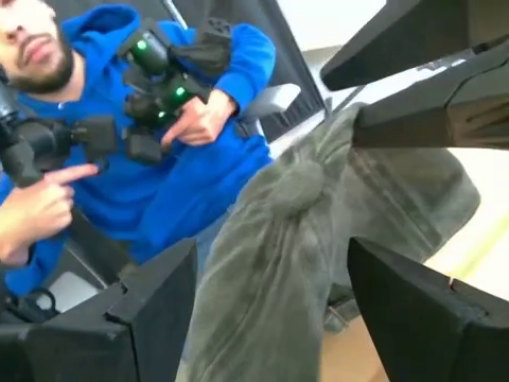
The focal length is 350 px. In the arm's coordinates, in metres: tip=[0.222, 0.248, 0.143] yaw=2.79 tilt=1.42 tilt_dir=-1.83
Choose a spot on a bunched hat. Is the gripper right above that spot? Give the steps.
Bunched hat: pixel (283, 233)
Where the gripper would land: (277, 250)
Offset right in the picture: about 0.004 m
Offset up in the picture: about 0.000 m
Picture right, in the arm's axes = (cos(yaw), sin(yaw)) = (cos(2.79), sin(2.79)) = (-0.939, 0.344)
Picture up, in the arm's axes = (-sin(yaw), cos(yaw)) = (-0.344, -0.939)
Move = offset right * picture right + offset up * picture up = 0.004 * (-0.939, 0.344) + 0.000 * (-0.344, -0.939) = (-0.004, 0.001) m
New position = tip + move = (0.222, 0.248) + (-0.004, 0.001) = (0.218, 0.249) m
Length of the move = sqrt((-0.004)^2 + 0.001^2) = 0.004 m
Lined up (within 0.02 m)? 0.004 < 0.02, so yes
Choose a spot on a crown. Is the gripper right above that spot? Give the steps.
Crown: pixel (270, 264)
Where the gripper would land: (277, 250)
Offset right in the picture: about -0.003 m
Offset up in the picture: about -0.005 m
Picture right, in the arm's axes = (cos(yaw), sin(yaw)) = (cos(2.79), sin(2.79)) = (-0.939, 0.344)
Picture up, in the arm's axes = (-sin(yaw), cos(yaw)) = (-0.344, -0.939)
Move = offset right * picture right + offset up * picture up = -0.003 * (-0.939, 0.344) + (-0.005) * (-0.344, -0.939) = (0.005, 0.004) m
New position = tip + move = (0.222, 0.248) + (0.005, 0.004) = (0.227, 0.252) m
Length of the move = sqrt(0.005^2 + 0.004^2) = 0.006 m
Lined up (within 0.02 m)? 0.006 < 0.02, so yes
